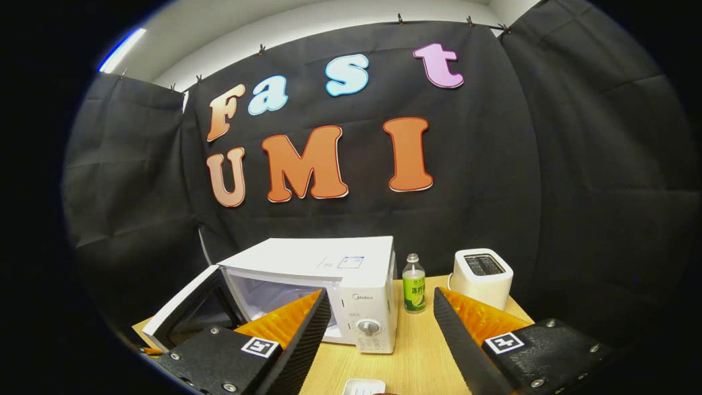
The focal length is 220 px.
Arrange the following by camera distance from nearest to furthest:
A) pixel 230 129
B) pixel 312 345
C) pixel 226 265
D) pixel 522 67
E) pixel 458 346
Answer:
pixel 458 346, pixel 312 345, pixel 226 265, pixel 522 67, pixel 230 129

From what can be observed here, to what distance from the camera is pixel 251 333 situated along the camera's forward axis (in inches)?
3.24

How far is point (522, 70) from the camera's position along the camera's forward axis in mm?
559

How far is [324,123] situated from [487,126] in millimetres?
645

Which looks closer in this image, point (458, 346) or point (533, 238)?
point (458, 346)

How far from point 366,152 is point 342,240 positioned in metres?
0.385

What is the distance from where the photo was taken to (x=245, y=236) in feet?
3.162

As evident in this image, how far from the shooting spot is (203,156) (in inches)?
37.63

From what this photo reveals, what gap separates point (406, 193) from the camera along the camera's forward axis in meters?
0.769

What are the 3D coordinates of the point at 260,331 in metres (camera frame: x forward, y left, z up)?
(0.086, 0.051, -0.080)

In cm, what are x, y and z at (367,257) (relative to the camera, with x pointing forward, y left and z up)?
(44.5, -3.2, -14.5)

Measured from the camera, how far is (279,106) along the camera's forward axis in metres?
0.853

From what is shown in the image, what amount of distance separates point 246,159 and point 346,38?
0.803m

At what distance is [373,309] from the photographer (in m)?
0.325

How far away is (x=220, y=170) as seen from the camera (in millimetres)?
938

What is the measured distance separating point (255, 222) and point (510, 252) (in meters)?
1.132

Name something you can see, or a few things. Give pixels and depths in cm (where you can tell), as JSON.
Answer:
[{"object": "microwave", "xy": [322, 281], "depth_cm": 37.7}, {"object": "white toaster", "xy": [481, 276], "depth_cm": 38.5}, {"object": "wooden table", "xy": [417, 360]}, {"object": "green-labelled bottle", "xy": [413, 292], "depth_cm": 49.6}]
